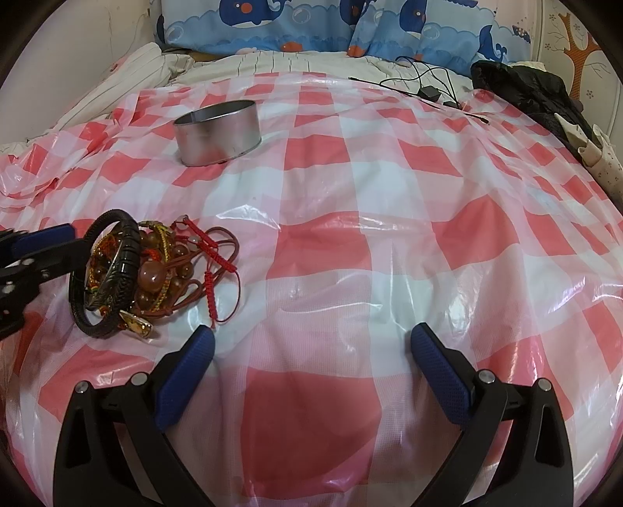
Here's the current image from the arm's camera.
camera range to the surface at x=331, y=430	3 inches
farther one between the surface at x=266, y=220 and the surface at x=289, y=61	the surface at x=289, y=61
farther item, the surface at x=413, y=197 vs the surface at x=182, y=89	the surface at x=182, y=89
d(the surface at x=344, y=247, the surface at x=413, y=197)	3 inches
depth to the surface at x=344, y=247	5 inches
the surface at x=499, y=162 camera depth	8 inches
